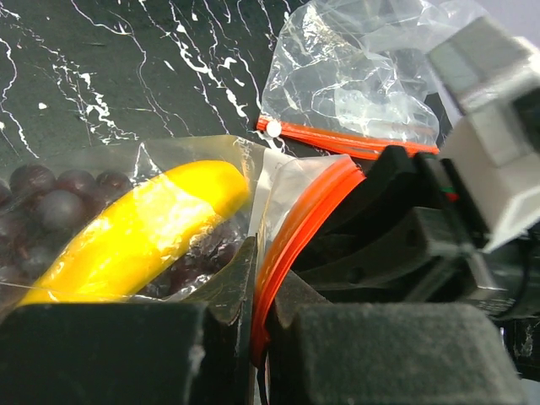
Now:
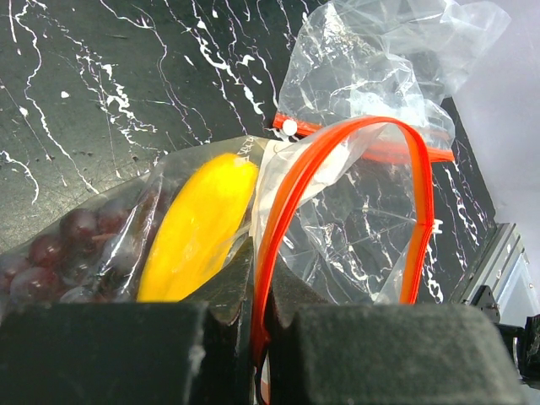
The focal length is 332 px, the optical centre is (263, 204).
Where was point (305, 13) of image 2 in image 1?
[286, 13]
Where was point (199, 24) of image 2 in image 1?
[179, 28]
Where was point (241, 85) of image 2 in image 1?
[223, 88]
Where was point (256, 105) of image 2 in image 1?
[240, 107]
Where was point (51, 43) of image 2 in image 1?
[26, 53]
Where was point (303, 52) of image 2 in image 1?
[284, 53]
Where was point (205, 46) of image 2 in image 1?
[185, 50]
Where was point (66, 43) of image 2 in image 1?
[41, 53]
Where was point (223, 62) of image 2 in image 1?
[204, 65]
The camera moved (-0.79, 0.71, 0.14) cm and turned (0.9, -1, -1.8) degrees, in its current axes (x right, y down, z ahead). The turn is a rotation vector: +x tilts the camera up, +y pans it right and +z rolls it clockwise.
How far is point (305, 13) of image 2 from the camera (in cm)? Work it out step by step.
Match in image 1: (286, 13)
Lens distortion: small
Without the rotation = (286, 13) rotated by (-0.9, 1, 1.8) degrees = (297, 20)
Parallax in x = 297 − 305 = -8 px, too small to triangulate
Depth by eye ≈ 36.9 cm
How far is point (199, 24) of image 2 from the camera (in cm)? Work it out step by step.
Match in image 1: (179, 28)
Lens distortion: small
Without the rotation = (179, 28) rotated by (-0.9, 1, 1.8) degrees = (191, 33)
Parallax in y = 33 − 24 = 9 px, too small to triangulate
Depth by eye ≈ 28.5 cm
